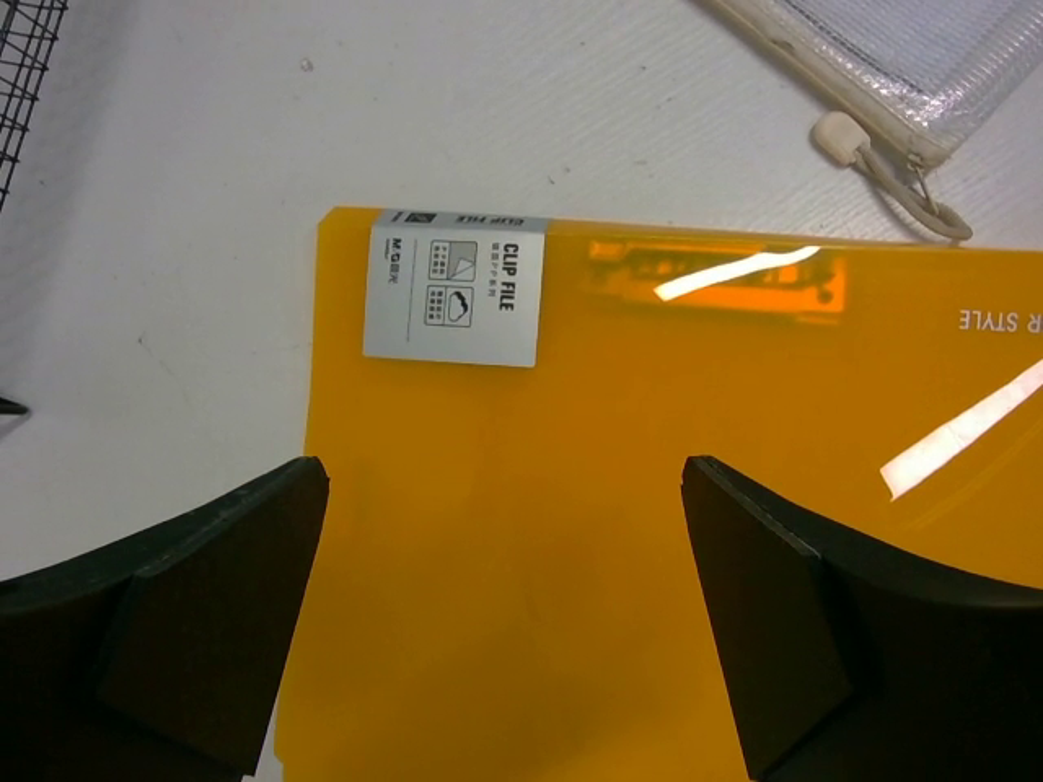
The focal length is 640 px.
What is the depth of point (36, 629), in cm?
6.3
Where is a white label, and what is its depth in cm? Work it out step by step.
Position in the image: (453, 281)
Edge pixels: (367, 282), (539, 293)
Apparent size = sqrt((539 - 367)^2 + (293 - 282)^2) = 172 px
True size ≈ 6.9 cm
Distance = focal length * true size / apparent size = 640 * 6.9 / 172 = 25.7 cm
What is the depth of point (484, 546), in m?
0.253
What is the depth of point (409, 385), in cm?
26.0
